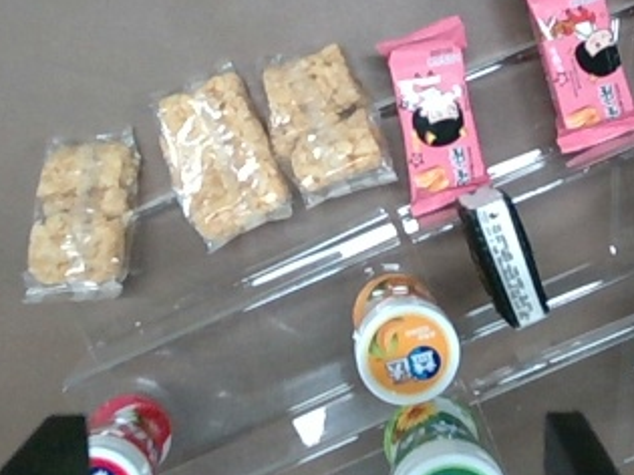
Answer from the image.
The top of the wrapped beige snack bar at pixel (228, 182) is 2.1 inches above the work surface.
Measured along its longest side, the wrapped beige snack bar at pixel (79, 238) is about 4.4 inches.
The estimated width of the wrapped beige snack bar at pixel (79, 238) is 2.6 inches.
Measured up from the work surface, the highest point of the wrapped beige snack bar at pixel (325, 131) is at 2.3 inches.
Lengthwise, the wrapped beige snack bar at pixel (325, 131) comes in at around 3.9 inches.
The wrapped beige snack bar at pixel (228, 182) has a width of 2.8 inches.
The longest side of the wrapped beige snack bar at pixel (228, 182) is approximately 4.3 inches.
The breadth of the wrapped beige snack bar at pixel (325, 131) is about 2.8 inches.
